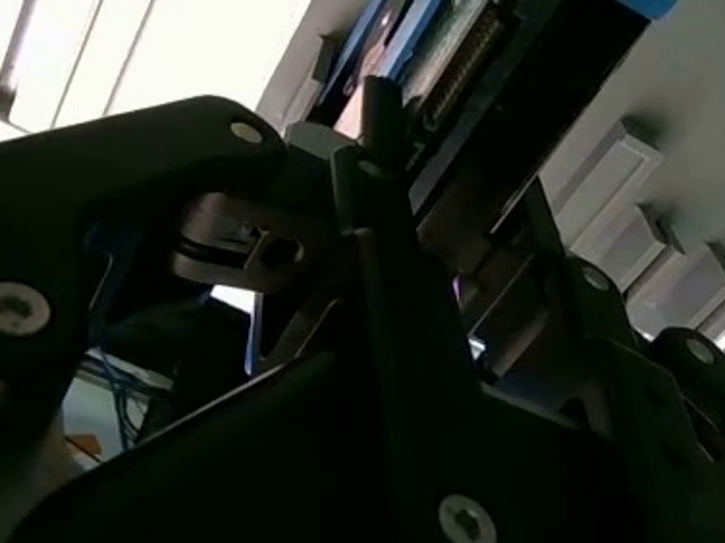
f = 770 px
The surface at [66, 116] is it farther from camera than the surface at [139, 391]? Yes or no? -> no
So how far away from us is the surface at [253, 129] in this picture? Tell me briefly. -> 111 millimeters from the camera.
Tell me how far into the scene the surface at [344, 183] sits, measured from the camera. Tell me briefly. -> Somewhere near 110 millimeters.
Straight-line distance, the surface at [155, 87] to the surface at [139, 391]? Tell me briefly. -> Just about 1028 millimeters.
Please tell me the depth of the surface at [155, 87] as seen from the camera. Tell me briefly. -> 283 millimeters from the camera.
depth of the surface at [469, 522]
Tell me briefly. -> Looks like 68 millimeters.
I need the actual distance from the surface at [402, 328] to the surface at [469, 522], not the on-screen one. Tell me briefly. -> Looks like 23 millimeters.
Could you estimate how far the surface at [402, 328] is from the camera? Tell me briefly. -> About 84 millimeters.
